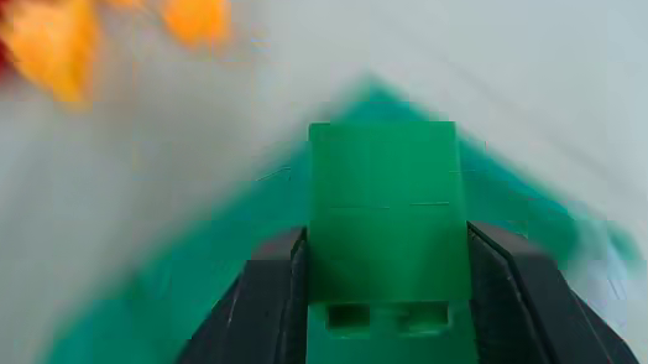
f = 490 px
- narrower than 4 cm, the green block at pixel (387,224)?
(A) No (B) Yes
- B
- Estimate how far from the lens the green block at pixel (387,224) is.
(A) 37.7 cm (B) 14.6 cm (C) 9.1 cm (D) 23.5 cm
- C
